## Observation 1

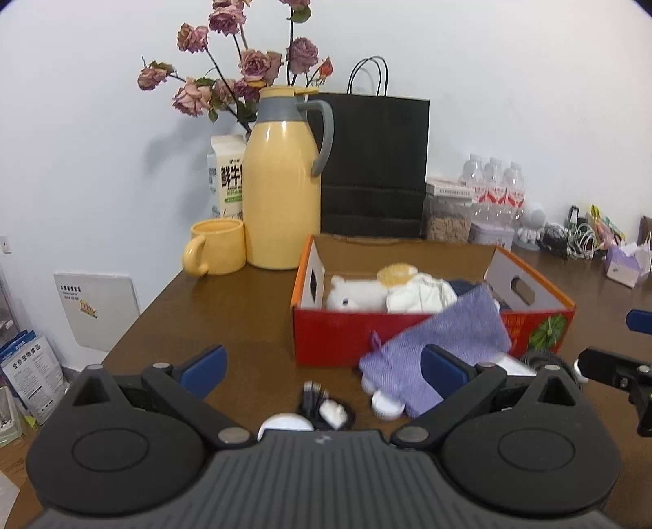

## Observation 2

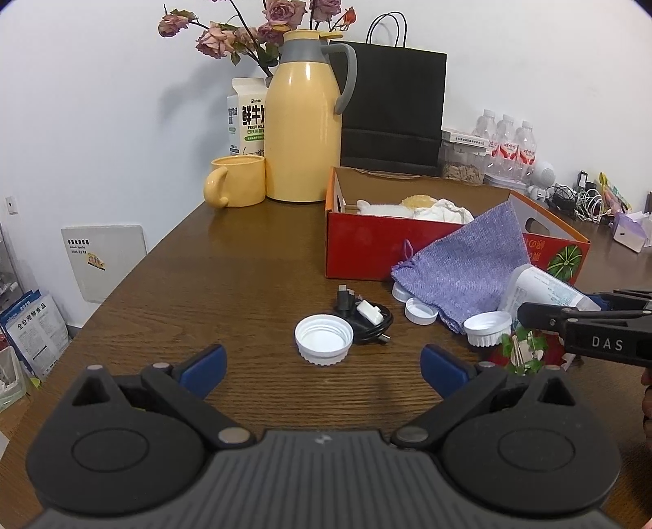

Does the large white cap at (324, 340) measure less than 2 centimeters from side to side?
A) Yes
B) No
B
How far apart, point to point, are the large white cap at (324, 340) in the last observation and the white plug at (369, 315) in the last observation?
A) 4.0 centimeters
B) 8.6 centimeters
A
